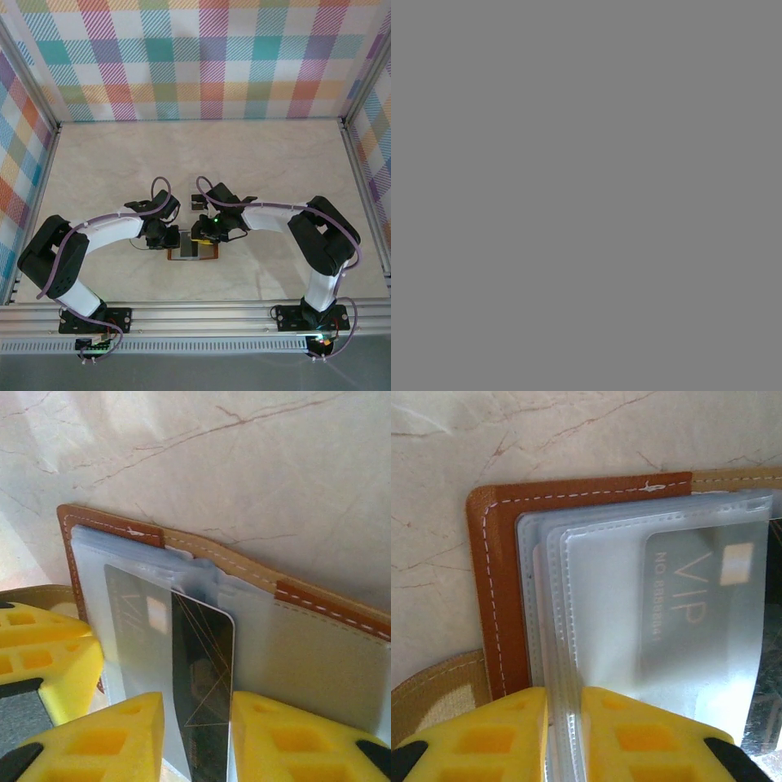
Robot: what's my move to the card holder located at (506, 593) in my own frame, on all axes, in meters? A rough figure will do. Count right and up and forward as positive. -> (-0.01, 0.03, 0.00)
